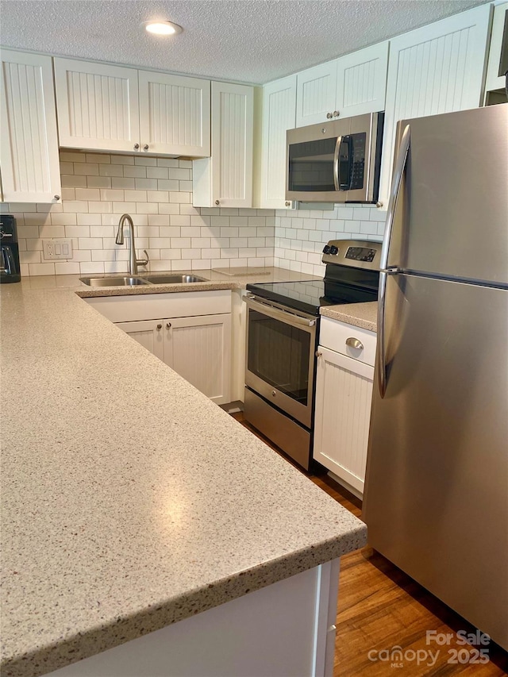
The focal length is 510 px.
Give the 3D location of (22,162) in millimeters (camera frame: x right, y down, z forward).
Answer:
(-1223, -931, 2682)

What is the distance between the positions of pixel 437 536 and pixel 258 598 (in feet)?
3.96

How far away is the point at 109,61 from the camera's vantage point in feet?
9.07

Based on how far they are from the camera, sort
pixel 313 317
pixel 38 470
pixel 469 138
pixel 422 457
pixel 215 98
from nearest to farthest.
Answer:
1. pixel 38 470
2. pixel 469 138
3. pixel 422 457
4. pixel 313 317
5. pixel 215 98

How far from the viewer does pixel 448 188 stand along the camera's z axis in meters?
1.52

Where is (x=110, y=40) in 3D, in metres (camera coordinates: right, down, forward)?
(-0.69, -1.42, 2.43)

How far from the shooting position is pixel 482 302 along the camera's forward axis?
1465 mm

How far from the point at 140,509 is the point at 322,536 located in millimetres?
270

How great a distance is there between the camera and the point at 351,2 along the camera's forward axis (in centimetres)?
194

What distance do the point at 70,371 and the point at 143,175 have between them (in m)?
2.23

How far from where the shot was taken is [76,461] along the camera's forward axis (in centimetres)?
90

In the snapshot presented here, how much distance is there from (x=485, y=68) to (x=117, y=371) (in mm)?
1717

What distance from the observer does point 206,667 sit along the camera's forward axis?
71 cm

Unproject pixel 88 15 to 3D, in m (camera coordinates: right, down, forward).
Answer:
(-0.69, -1.34, 2.11)

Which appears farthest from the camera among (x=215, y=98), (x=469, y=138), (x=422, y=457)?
(x=215, y=98)

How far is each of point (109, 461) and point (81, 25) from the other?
2138mm

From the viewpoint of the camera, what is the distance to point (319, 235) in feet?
10.8

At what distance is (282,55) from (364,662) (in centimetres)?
268

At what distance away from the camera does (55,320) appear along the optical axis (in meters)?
1.97

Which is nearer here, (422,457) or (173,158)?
(422,457)

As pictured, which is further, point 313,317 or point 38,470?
point 313,317

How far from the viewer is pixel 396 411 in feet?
5.94

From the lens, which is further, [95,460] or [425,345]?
[425,345]
